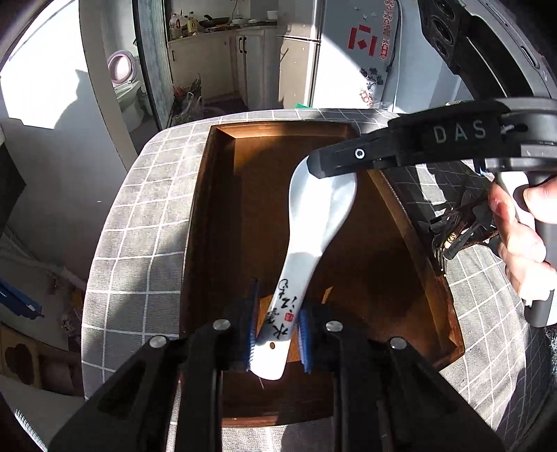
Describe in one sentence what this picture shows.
A black gripper is holding a white spoon with red markings above a brown tray on a table with a checked covering, with a room visible behind it.
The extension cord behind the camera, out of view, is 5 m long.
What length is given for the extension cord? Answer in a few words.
5 m
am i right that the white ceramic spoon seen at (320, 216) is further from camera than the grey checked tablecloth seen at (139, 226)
no
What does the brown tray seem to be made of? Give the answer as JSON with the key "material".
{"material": "wood"}
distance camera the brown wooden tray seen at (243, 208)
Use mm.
177 millimetres
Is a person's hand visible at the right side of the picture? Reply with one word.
Yes
